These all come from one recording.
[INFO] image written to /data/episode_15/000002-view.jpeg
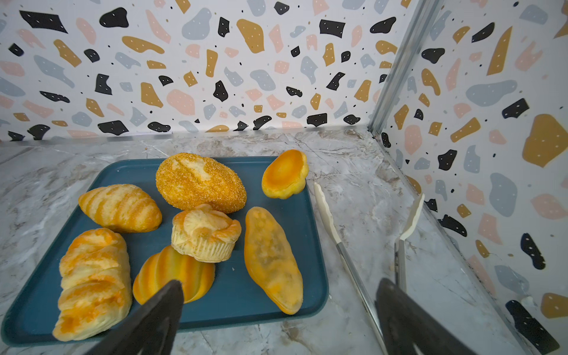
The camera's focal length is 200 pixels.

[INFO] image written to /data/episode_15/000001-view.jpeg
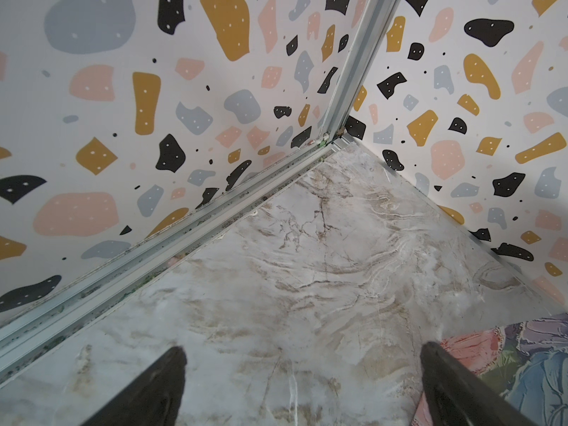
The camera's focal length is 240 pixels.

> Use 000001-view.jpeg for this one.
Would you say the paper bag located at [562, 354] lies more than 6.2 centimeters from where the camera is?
Yes
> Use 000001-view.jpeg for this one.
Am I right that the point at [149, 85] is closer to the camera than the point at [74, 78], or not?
No
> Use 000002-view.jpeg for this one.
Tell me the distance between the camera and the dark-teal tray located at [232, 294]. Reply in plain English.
The estimated depth of the dark-teal tray located at [232, 294] from the camera is 25.9 centimeters.
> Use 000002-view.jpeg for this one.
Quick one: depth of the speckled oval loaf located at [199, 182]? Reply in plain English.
The speckled oval loaf located at [199, 182] sits 30.5 centimeters from the camera.
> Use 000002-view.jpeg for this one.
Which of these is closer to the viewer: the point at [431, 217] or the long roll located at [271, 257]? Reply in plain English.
Comparing the point at [431, 217] and the long roll located at [271, 257], the smaller distance from the camera belongs to the long roll located at [271, 257].
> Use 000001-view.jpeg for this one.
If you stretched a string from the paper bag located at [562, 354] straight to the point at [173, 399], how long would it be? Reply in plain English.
A straight line from the paper bag located at [562, 354] to the point at [173, 399] would be 24.4 centimeters long.
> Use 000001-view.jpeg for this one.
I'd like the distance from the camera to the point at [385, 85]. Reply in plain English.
The point at [385, 85] appears at a camera distance of 39.8 centimeters.
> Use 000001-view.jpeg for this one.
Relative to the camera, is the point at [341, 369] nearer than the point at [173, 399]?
No
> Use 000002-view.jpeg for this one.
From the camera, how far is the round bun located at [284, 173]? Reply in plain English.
The range from the camera to the round bun located at [284, 173] is 33.7 centimeters.
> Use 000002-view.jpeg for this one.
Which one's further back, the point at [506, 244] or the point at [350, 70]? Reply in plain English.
Between the point at [506, 244] and the point at [350, 70], the more distant from the lens is the point at [350, 70].
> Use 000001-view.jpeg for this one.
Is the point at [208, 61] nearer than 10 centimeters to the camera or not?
No
